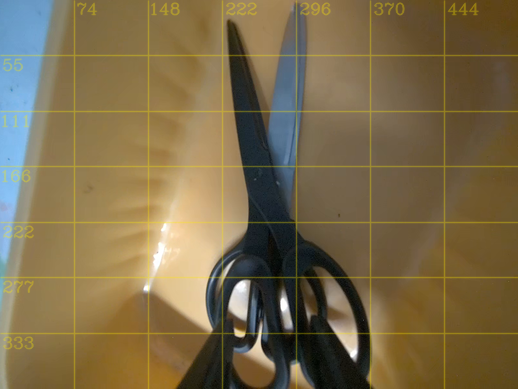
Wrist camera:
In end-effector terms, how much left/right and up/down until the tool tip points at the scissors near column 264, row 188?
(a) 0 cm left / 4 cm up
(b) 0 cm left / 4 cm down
(a) 0 cm left / 4 cm up
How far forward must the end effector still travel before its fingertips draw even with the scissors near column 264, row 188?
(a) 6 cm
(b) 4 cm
(b) 4 cm
